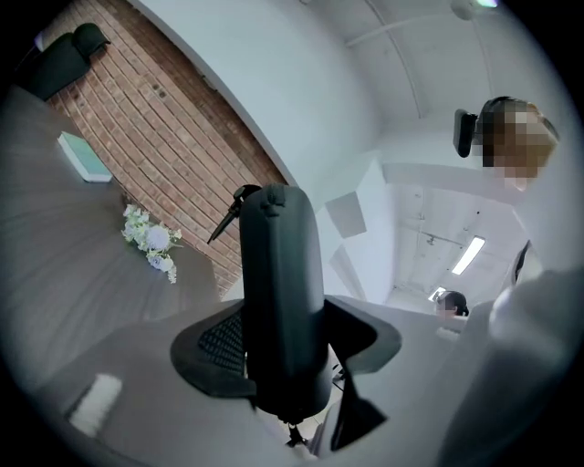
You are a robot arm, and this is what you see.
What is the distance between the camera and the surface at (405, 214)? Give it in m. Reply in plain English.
Seen from the camera, the surface at (405, 214) lies at a depth of 2.050 m.
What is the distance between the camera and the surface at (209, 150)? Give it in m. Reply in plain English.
Seen from the camera, the surface at (209, 150) lies at a depth of 0.587 m.
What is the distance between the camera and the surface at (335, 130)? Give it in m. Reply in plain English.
Seen from the camera, the surface at (335, 130) lies at a depth of 0.860 m.
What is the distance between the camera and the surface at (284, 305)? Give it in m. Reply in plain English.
Seen from the camera, the surface at (284, 305) lies at a depth of 0.081 m.
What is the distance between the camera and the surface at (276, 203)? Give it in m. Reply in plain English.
Seen from the camera, the surface at (276, 203) lies at a depth of 0.092 m.
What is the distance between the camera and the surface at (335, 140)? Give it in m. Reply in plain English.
Seen from the camera, the surface at (335, 140) lies at a depth of 0.880 m.
